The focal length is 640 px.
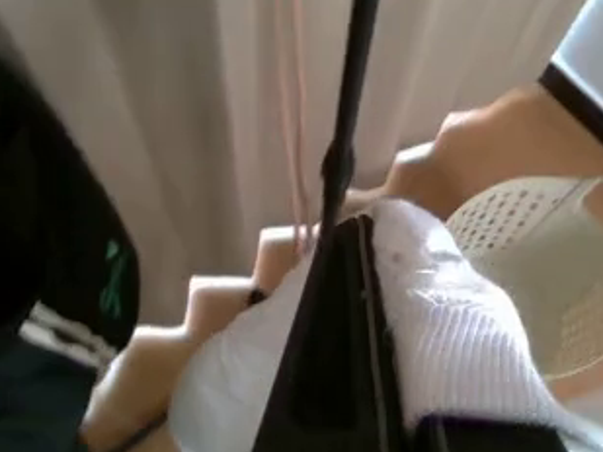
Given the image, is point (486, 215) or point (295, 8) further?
point (486, 215)

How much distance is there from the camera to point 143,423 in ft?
4.329

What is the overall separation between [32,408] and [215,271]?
955 mm

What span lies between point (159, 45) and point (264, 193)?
1.857ft

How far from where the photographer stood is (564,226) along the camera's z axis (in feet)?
4.289

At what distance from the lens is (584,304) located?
1.305 m

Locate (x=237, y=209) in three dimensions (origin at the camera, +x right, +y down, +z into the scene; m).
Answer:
(-0.114, -0.029, 1.149)

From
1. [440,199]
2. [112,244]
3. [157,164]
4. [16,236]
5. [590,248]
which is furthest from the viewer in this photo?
[440,199]

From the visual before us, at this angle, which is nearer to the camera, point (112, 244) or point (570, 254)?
point (112, 244)

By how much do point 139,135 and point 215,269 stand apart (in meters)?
0.535

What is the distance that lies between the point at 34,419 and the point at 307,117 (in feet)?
2.501

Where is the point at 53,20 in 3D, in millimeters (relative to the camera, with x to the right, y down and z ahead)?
(-240, -200, 646)

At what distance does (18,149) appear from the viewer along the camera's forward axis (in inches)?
20.26

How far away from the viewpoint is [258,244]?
147.3 cm

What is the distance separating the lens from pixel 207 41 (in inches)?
29.98

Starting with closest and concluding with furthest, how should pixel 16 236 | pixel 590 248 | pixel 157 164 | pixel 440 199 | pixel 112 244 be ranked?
pixel 16 236 → pixel 112 244 → pixel 157 164 → pixel 590 248 → pixel 440 199

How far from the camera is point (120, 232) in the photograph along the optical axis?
790mm

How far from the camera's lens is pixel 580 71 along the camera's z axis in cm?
166.2

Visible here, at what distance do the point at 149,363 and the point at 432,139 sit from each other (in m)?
0.875

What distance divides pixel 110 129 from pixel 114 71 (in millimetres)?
88

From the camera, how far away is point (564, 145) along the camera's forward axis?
5.657 feet

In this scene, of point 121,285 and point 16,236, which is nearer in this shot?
point 16,236

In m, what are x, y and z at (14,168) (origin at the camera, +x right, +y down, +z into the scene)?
(-0.217, -0.043, 0.498)
